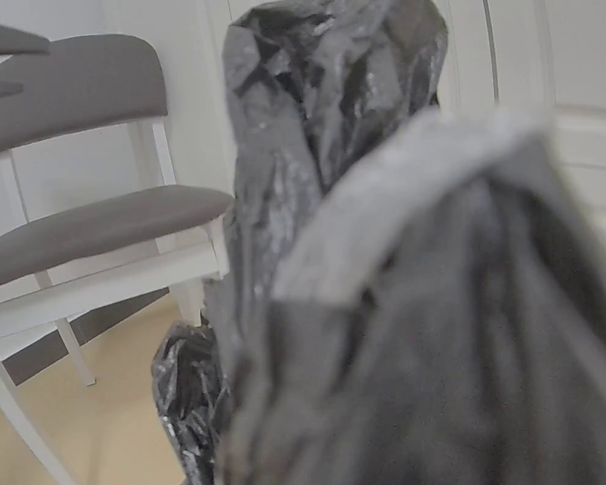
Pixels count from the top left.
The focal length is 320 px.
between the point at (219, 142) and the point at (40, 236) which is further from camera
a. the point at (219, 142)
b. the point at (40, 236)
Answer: a
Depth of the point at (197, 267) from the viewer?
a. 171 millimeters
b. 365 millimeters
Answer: b
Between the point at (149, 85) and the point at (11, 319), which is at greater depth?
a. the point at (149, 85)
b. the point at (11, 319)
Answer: a
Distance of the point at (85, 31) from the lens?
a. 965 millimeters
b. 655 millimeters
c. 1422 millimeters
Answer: b
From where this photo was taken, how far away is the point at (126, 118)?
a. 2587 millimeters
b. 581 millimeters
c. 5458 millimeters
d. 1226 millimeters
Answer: b
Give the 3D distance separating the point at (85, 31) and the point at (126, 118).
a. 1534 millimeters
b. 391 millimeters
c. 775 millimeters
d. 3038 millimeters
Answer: b
